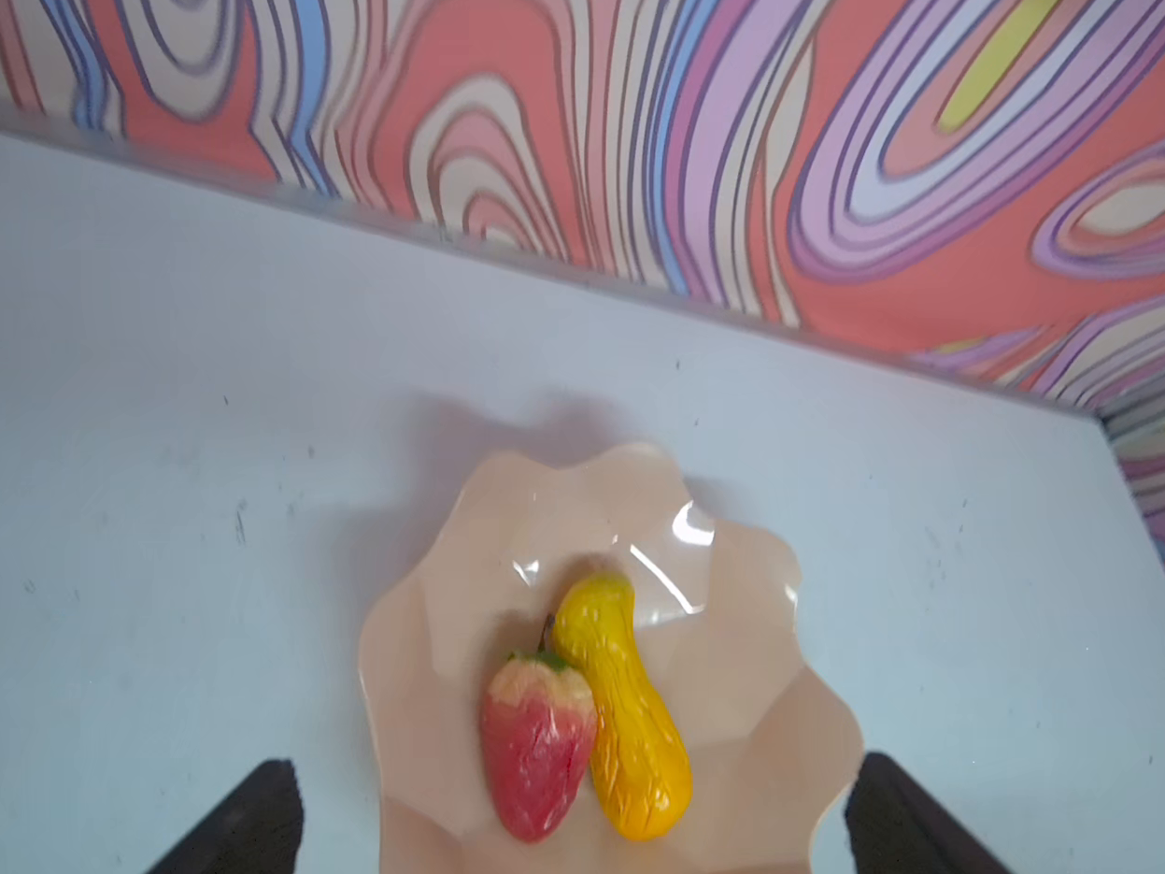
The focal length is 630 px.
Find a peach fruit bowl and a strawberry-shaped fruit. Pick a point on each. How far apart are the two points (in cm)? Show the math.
Peach fruit bowl: pixel (730, 716), depth ≈ 35.1 cm
Strawberry-shaped fruit: pixel (536, 744), depth ≈ 27.9 cm
Offset in the image plane ≈ 10.7 cm
Depth offset = 35.1 − 27.9 = 7.2 cm
Total distance = √(offset in the image plane² + depth offset²) = √(10.7² + 7.2²) = 12.9 cm
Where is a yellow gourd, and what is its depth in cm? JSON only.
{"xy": [632, 716], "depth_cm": 30.3}
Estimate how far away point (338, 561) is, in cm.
33.4
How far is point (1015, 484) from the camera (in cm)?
57.3
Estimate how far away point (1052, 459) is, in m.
0.61
